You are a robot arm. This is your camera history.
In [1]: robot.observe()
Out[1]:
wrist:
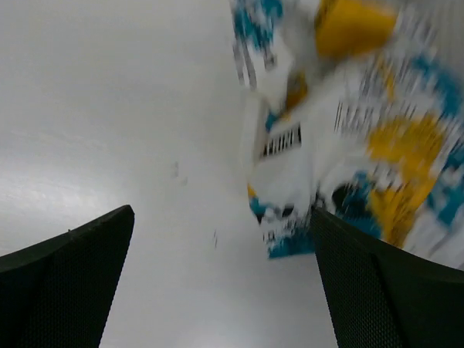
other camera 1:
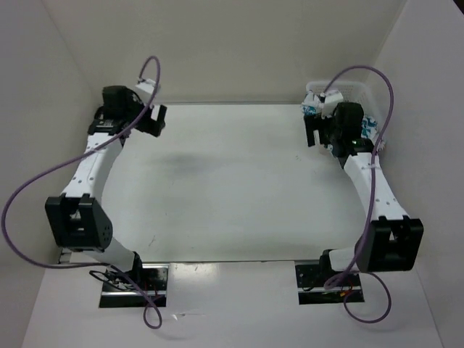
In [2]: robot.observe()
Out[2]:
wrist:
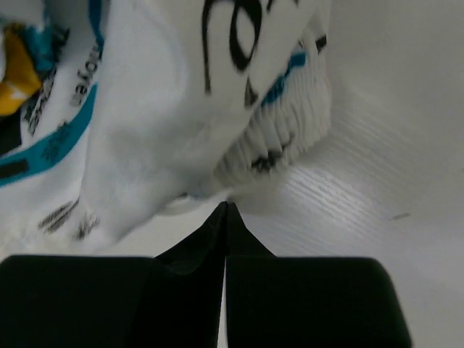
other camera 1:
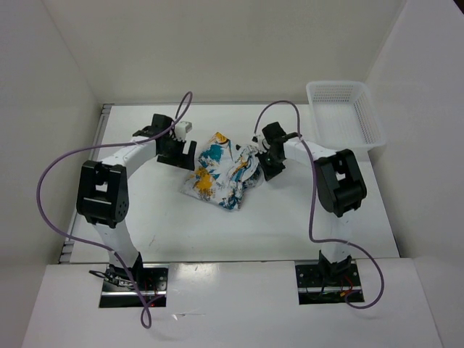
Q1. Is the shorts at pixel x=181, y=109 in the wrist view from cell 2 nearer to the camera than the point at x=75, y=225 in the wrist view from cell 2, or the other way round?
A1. the shorts at pixel x=181, y=109 in the wrist view from cell 2

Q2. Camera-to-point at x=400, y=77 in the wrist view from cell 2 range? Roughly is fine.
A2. 109 mm

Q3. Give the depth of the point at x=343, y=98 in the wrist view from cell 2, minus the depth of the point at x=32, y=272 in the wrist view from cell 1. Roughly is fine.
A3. 40 mm

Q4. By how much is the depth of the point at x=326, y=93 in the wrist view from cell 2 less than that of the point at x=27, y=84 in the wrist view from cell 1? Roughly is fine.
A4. 236 mm

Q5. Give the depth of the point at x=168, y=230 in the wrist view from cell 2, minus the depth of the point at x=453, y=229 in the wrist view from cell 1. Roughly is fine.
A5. -52 mm

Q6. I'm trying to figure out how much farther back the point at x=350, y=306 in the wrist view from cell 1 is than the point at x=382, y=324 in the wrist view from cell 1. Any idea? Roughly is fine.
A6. 21 mm

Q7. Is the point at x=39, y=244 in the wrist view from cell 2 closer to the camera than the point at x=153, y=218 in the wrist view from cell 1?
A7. yes

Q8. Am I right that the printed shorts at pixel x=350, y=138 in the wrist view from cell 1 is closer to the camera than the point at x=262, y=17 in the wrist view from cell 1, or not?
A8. yes

